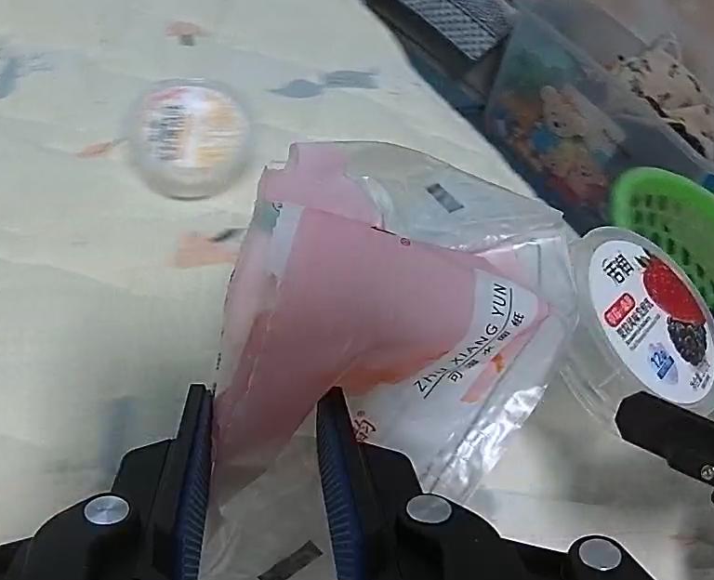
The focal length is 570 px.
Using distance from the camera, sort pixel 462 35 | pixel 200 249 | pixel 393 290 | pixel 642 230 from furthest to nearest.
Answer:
pixel 462 35
pixel 642 230
pixel 200 249
pixel 393 290

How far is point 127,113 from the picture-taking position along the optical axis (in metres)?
0.299

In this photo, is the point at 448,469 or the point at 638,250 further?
the point at 638,250

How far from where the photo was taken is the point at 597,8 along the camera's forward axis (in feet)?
3.248

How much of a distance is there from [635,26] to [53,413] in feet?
3.813

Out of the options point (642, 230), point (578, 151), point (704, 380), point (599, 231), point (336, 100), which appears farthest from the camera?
point (578, 151)

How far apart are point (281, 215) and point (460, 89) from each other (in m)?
1.044

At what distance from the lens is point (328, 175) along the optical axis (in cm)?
14.0

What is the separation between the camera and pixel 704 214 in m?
0.492

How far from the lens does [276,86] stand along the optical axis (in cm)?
35.8

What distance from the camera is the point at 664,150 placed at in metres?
0.752

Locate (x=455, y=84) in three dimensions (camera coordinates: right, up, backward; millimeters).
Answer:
(205, 402, -1077)

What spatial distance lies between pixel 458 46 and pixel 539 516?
0.964 meters

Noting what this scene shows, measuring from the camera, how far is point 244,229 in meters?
0.274

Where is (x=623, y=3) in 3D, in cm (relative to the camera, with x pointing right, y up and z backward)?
(55.5, 54.9, -95.1)

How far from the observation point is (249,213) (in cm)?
28.1

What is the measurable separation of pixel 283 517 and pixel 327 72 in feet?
1.075

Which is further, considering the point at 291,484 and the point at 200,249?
the point at 200,249

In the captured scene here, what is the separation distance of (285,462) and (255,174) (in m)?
0.202

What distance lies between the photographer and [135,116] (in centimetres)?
26.2

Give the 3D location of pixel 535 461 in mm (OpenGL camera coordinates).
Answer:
(85, -79, -250)

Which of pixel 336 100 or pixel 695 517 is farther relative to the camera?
pixel 336 100

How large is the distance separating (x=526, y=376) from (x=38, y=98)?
0.300 meters
